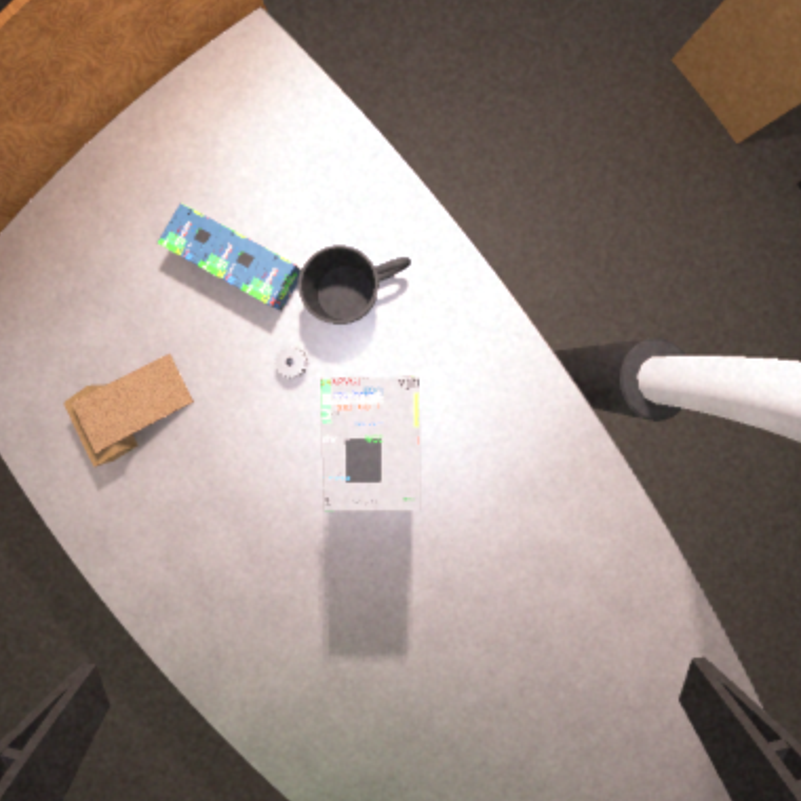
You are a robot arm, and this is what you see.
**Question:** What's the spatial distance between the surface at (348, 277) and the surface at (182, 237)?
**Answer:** 0.18 m.

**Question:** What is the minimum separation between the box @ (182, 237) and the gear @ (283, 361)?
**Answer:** 0.04 m.

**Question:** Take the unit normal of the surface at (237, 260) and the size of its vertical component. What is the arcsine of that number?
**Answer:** 90 degrees.

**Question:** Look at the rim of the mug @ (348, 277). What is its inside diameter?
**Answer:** 0.07 m.

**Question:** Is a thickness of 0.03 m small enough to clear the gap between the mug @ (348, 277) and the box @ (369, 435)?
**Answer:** Yes.

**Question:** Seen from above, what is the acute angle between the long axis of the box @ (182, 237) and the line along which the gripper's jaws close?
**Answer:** 31 degrees.

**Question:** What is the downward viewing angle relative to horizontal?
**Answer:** 87 degrees.

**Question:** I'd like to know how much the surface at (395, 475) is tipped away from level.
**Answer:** 0 degrees.

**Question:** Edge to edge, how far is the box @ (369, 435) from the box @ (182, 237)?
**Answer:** 0.10 m.

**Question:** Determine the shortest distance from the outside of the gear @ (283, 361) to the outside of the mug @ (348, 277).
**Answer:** 0.04 m.

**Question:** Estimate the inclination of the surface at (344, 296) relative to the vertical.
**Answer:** 90 degrees.

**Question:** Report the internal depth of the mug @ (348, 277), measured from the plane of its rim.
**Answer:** 0.06 m.

